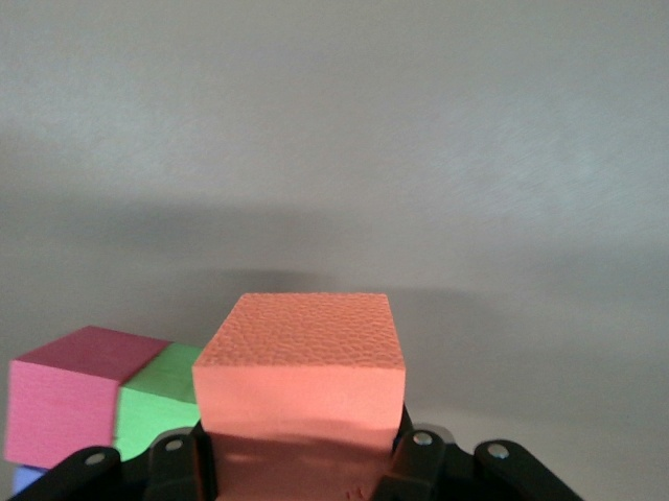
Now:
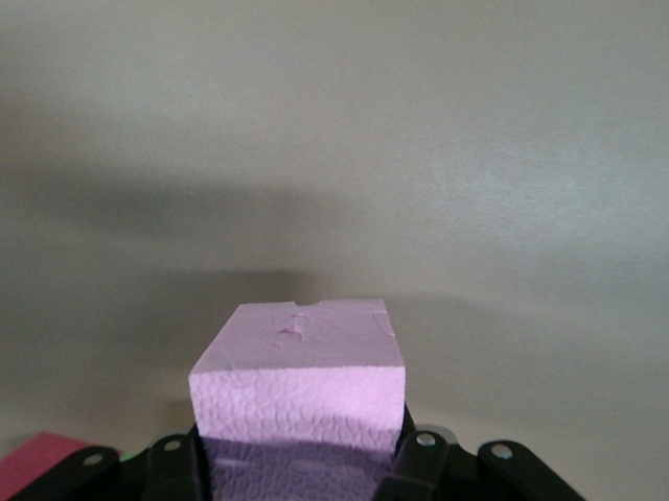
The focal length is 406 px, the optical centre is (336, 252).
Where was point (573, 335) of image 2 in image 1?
[636, 181]
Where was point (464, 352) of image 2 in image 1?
[521, 206]
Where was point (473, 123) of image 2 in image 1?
out of view
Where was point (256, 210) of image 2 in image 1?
[298, 68]
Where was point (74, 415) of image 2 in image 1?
[120, 303]
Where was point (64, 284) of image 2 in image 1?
[103, 164]
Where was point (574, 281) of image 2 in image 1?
[636, 121]
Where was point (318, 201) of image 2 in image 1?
[362, 54]
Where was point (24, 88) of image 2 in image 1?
out of view
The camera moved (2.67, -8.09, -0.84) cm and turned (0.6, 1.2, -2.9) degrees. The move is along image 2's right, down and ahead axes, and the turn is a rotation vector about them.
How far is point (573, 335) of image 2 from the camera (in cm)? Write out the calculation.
Same point in image 1: (636, 181)
Lens distortion: small
With the camera's turn undone = (636, 181) rotated by (-0.6, -1.2, 2.9) degrees = (626, 201)
Parallax in y = 201 - 335 = -134 px
Pixels from centre = 201 - 252 = -51 px
Depth = (focal length · move down - pixels from centre · move ahead) / parallax = (406 · (-8.09) - (-51) · (-0.84)) / (-134) = (-3284.54 - 42.84) / (-134) = -3327.38 / (-134) = 24.8 cm
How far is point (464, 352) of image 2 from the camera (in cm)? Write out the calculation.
Same point in image 1: (521, 206)
Lens distortion: small
With the camera's turn undone = (521, 206) rotated by (-0.6, -1.2, 2.9) degrees = (513, 220)
Parallax in y = 220 - 352 = -132 px
Pixels from centre = 220 - 252 = -32 px
Depth = (focal length · move down - pixels from centre · move ahead) / parallax = (406 · (-8.09) - (-32) · (-0.84)) / (-132) = (-3284.54 - 26.88) / (-132) = -3311.42 / (-132) = 25.1 cm
